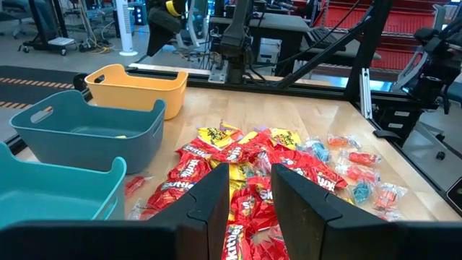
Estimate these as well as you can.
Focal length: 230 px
Operator: The blue bin near [50, 192]: how far above or below the gripper axis, as the wrist camera sees it (inches)? Round it.
Robot: down 5
Operator: Lateral offset direction of the red candy packet near [191, 169] relative to the TCP: left or right?
Robot: left
Operator: Identify whether the blue bin near [50, 192] is left or right of the gripper in the image.
Robot: left
Operator: Which direction and how far sideways to align the fingertips with the yellow bin near [124, 91] (inches)? Round it.
Robot: left 9
